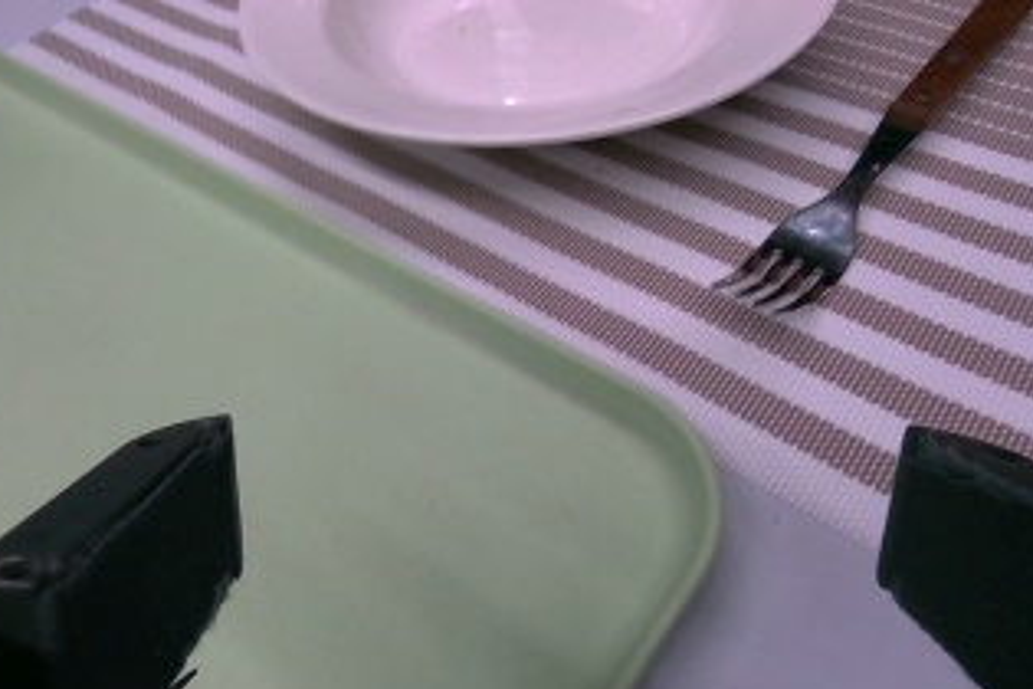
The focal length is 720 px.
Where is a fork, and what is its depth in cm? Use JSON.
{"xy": [795, 267], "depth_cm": 20.5}
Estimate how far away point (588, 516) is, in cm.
16.6
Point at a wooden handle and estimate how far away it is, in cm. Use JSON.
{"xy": [939, 86], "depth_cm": 22.8}
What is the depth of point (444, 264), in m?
0.22
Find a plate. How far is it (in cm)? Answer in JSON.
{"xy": [457, 73], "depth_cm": 26.7}
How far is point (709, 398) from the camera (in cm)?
18.4
